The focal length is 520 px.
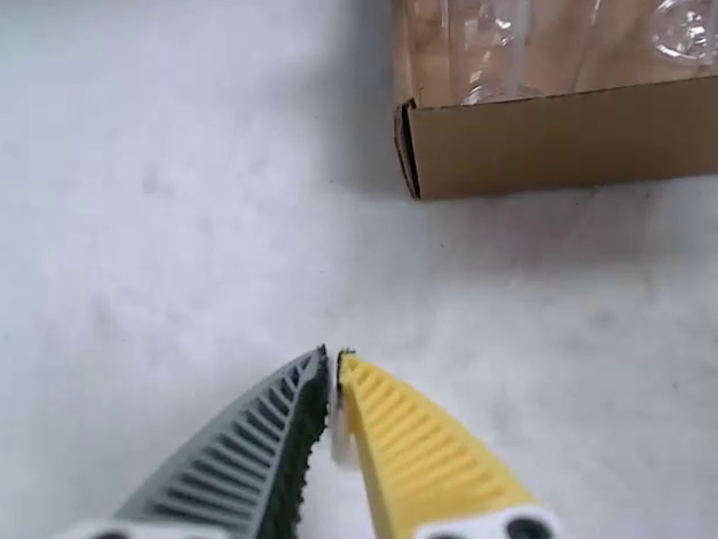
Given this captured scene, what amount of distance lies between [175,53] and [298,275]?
15.0 centimetres

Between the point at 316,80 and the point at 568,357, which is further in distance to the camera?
the point at 316,80

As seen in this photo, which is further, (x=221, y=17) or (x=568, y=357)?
(x=221, y=17)

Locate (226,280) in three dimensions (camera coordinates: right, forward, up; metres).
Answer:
(-0.051, 0.199, -0.004)

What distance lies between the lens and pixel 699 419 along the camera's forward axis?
5.82 inches

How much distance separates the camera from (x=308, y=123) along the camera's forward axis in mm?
227

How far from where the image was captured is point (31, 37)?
0.296m

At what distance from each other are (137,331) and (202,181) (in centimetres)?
6.9

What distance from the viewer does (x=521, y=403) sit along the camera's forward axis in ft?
0.522

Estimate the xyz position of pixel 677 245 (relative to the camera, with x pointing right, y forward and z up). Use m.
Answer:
(0.105, 0.171, 0.008)

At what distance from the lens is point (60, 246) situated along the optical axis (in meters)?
0.224

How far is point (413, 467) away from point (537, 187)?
12.5cm

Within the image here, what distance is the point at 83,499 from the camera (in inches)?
6.80

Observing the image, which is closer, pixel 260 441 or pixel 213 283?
pixel 260 441

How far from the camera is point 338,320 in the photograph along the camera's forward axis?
18.3cm

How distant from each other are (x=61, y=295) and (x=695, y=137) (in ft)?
0.774

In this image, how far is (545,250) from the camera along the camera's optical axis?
180 millimetres
